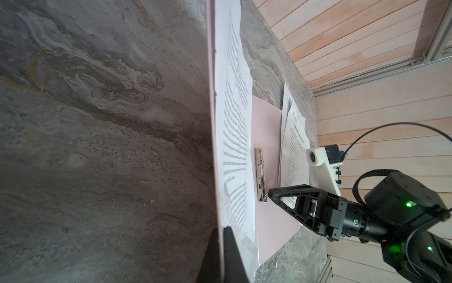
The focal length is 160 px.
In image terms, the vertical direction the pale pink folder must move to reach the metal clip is up.
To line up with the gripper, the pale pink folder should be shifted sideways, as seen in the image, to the left.
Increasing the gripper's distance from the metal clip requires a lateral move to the left.
